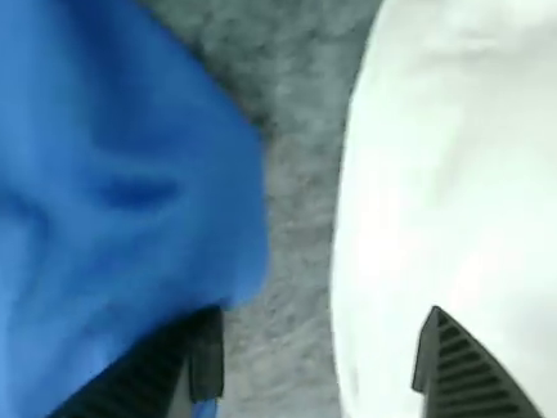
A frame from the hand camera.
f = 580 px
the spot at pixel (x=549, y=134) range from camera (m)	0.150
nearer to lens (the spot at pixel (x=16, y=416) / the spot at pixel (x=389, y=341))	spot at pixel (x=16, y=416)
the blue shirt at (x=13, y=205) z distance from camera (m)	0.106
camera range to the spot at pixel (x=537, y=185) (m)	0.156
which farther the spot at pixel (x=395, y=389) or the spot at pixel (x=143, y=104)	spot at pixel (x=395, y=389)
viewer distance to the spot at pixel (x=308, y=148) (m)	0.141
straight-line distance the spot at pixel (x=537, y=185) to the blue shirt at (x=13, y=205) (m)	0.127
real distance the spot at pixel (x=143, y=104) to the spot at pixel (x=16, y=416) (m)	0.072
